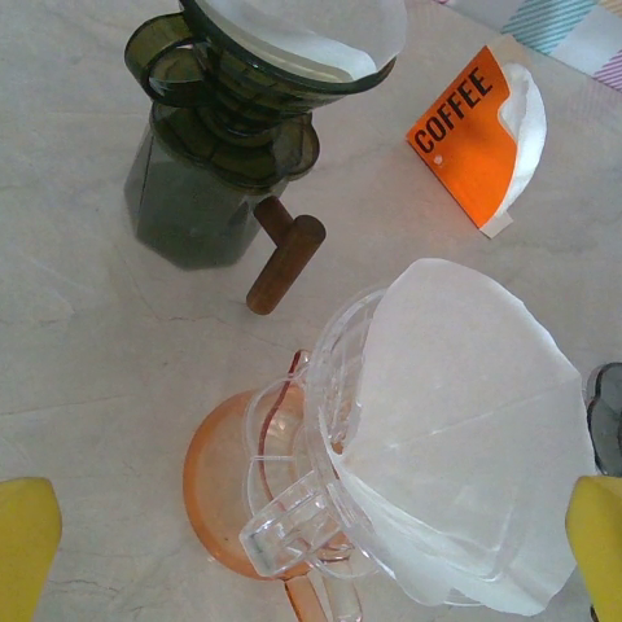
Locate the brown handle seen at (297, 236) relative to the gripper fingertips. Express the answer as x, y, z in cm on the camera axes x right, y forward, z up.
(-0.7, 17.6, 7.5)
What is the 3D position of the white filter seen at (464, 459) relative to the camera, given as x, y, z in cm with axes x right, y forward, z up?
(5.7, 18.4, -5.3)
